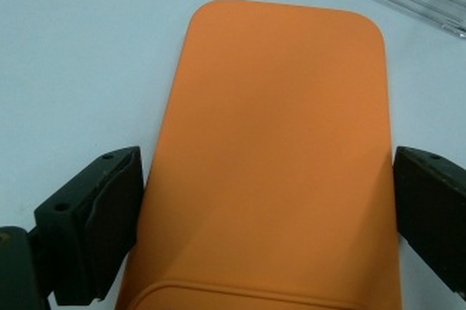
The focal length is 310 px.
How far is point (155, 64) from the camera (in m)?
0.124
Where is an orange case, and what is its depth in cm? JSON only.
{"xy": [263, 256], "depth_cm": 7.7}
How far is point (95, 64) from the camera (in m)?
0.124
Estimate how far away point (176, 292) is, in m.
0.073
